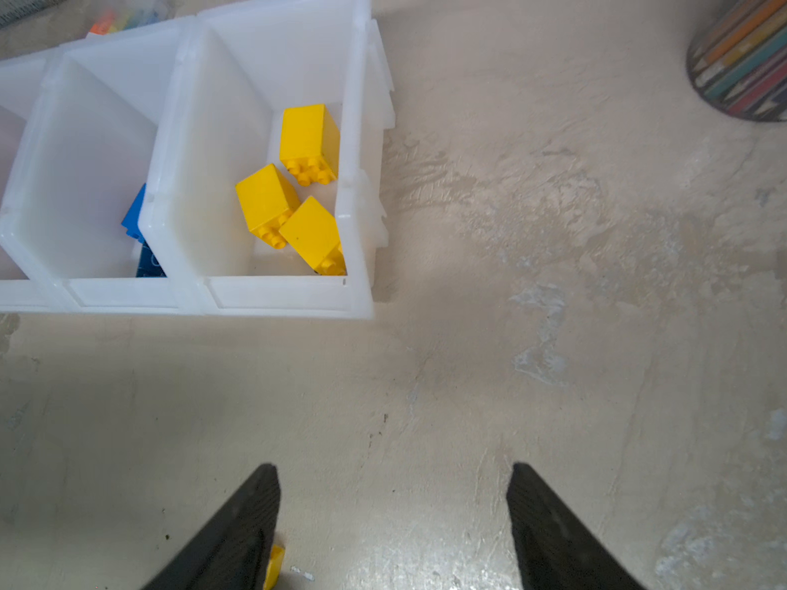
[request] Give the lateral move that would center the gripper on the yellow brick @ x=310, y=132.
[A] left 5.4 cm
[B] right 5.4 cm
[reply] [A] left 5.4 cm
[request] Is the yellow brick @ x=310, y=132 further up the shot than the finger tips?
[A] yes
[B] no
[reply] [A] yes
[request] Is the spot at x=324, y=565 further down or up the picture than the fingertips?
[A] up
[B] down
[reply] [B] down
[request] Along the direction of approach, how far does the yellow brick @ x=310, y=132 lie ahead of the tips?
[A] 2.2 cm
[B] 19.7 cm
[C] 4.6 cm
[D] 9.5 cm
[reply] [B] 19.7 cm
